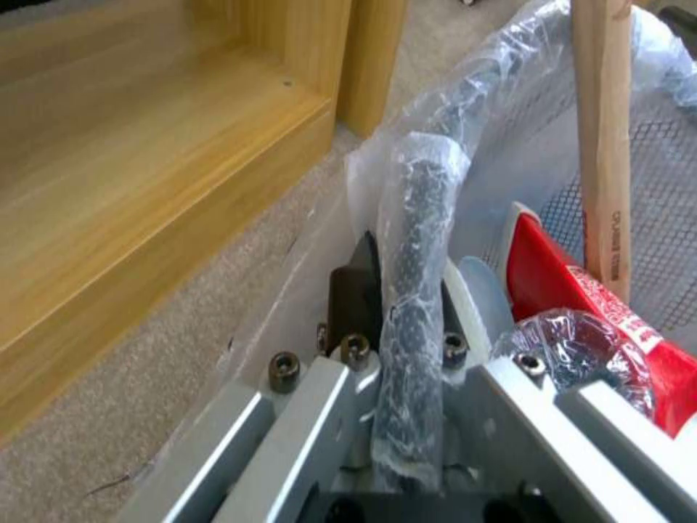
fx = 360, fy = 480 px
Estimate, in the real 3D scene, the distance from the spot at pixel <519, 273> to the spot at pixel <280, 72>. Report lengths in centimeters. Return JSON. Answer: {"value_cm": 53.3}
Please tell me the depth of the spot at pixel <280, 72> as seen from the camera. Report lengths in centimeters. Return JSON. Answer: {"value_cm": 60.5}
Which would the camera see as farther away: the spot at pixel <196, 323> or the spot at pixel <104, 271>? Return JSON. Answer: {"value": "spot at pixel <196, 323>"}
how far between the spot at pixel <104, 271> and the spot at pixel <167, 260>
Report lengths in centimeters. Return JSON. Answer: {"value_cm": 7.4}
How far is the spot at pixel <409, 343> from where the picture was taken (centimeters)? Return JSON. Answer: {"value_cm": 8.7}
